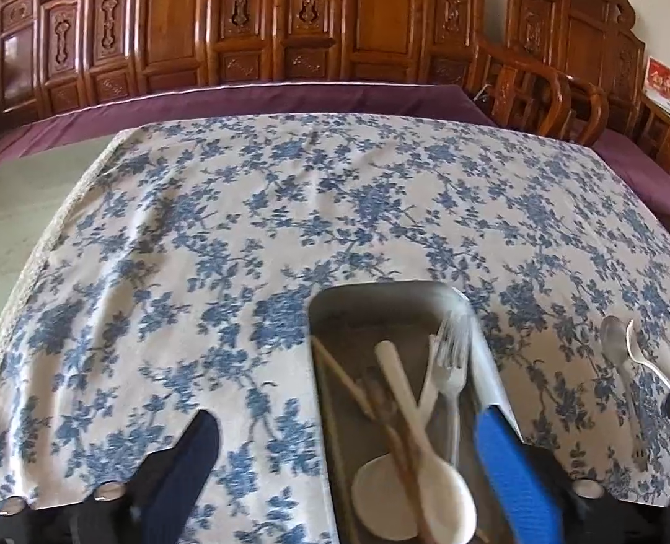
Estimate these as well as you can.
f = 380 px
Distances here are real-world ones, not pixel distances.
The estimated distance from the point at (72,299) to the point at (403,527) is 36.4 cm.
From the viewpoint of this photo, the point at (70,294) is 32.9 cm away.
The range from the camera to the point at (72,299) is 32.6 cm.
